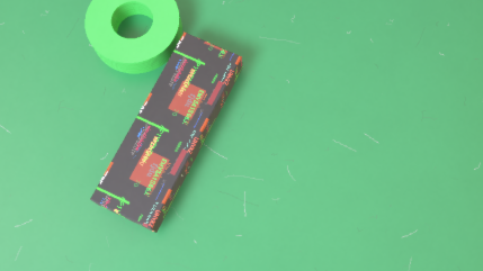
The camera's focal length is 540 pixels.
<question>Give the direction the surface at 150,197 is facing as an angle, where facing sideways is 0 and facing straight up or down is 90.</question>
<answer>Roughly 90 deg.</answer>
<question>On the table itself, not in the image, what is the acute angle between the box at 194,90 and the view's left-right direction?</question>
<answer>Roughly 64 deg.</answer>
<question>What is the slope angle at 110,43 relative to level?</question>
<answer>Roughly 0 deg.</answer>
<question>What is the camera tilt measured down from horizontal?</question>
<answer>Roughly 72 deg.</answer>
